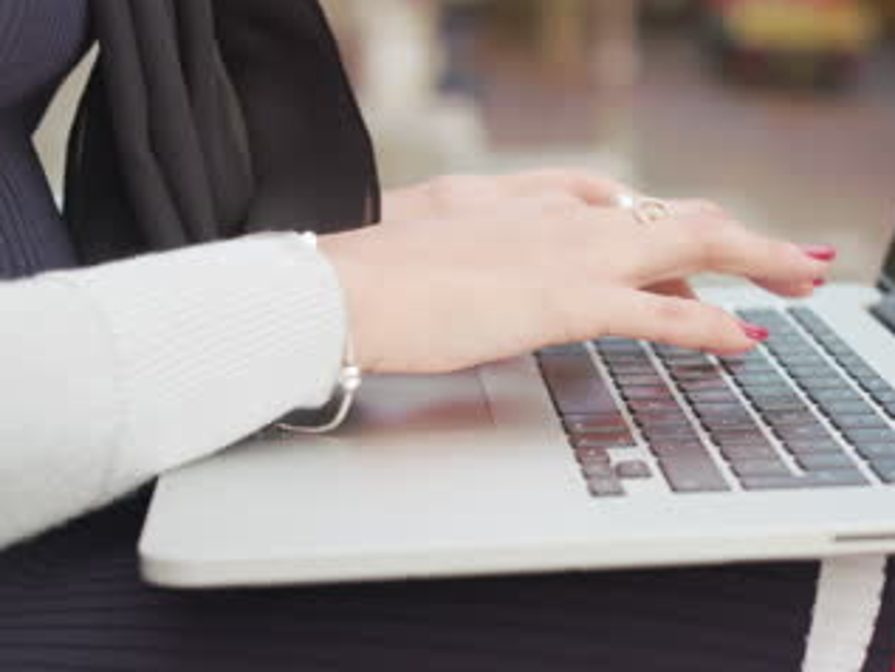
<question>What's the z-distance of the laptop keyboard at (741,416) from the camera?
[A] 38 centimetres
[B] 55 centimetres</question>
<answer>B</answer>
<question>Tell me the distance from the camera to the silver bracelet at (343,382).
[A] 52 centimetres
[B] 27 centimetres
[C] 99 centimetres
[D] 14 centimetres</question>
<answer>A</answer>
